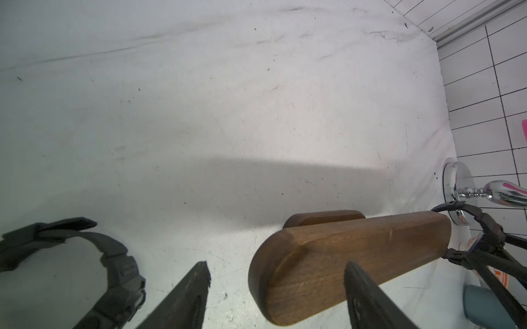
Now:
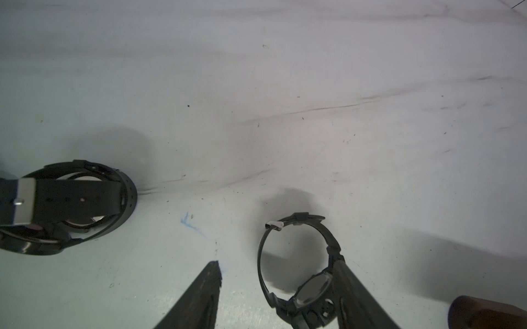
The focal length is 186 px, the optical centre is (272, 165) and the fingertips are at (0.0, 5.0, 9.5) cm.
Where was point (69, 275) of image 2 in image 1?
out of view
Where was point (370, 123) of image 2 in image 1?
[162, 70]
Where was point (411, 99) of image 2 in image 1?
[216, 35]
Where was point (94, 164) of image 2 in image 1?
out of view
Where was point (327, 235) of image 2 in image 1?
[105, 242]
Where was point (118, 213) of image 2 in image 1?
out of view
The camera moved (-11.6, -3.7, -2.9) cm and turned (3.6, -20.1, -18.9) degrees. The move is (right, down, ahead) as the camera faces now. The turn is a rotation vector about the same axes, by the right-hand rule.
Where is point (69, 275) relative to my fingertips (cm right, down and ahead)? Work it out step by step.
Match in image 1: out of view, so can't triangulate
Depth by eye ≈ 13.7 cm
Right of the camera ≈ -15.1 cm
Down from the camera ≈ 7.6 cm
From the fingertips = (right, down, depth) - fingertips = (-15.1, 7.6, 13.7) - (0.0, 5.0, 9.5) = (-15.1, 2.6, 4.2) cm
Between the fingers? no
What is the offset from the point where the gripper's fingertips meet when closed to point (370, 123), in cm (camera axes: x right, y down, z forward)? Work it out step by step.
Match in image 1: (162, 70)
Lens distortion: small
Without the rotation = (162, 70) rotated by (-3.6, 20.1, 18.9) degrees = (267, 76)
Disparity in x = 267 - 370 = -103 px
Pixels from centre = 267 - 272 = -5 px
Depth = (focal length * move right - pixels from centre * move ahead) / disparity = (186 * (-11.6) - (-5) * (-2.9)) / (-103) = (-2157.6 - 14.5) / (-103) = -2172.1 / (-103) = 21.1 cm
Right of the camera ≈ 11.2 cm
Down from the camera ≈ -4.4 cm
From the fingertips = (right, down, depth) - fingertips = (11.2, -4.4, 21.1) - (0.0, 5.0, 9.5) = (11.2, -9.4, 11.6) cm
Between the fingers? no
